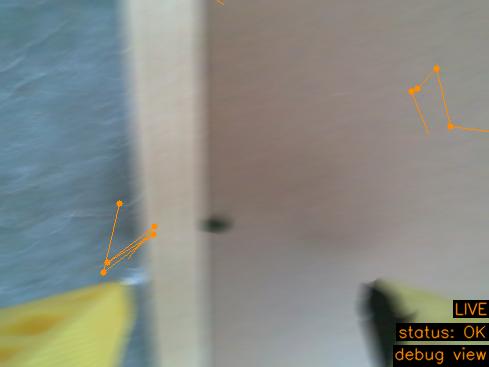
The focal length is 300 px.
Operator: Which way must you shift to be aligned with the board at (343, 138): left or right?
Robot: right
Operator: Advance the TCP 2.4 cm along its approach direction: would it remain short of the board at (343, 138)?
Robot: yes
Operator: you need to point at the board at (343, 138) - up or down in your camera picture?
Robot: up
